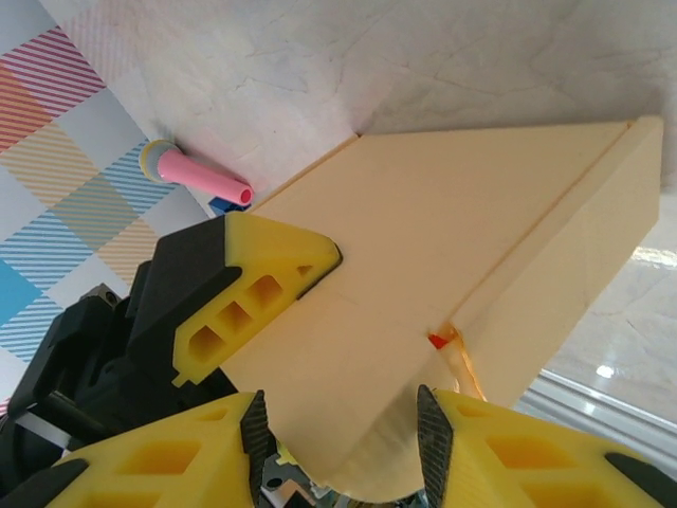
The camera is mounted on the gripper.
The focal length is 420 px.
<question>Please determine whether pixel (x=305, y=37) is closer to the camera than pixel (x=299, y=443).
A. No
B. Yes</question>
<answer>A</answer>
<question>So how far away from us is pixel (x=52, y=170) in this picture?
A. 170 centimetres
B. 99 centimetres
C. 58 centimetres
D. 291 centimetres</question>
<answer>C</answer>
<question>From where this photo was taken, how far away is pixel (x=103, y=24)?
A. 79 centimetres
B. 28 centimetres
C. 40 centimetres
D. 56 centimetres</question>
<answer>C</answer>
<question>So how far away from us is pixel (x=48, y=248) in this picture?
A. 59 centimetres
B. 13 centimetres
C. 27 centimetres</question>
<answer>A</answer>
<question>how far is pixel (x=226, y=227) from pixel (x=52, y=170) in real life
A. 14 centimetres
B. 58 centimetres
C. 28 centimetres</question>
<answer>B</answer>
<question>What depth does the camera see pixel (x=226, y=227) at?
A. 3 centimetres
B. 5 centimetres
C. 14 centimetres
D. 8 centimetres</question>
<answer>C</answer>
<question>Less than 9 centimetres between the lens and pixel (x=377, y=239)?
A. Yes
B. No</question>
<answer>B</answer>
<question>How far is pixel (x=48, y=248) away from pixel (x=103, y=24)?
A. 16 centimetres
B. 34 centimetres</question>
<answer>B</answer>
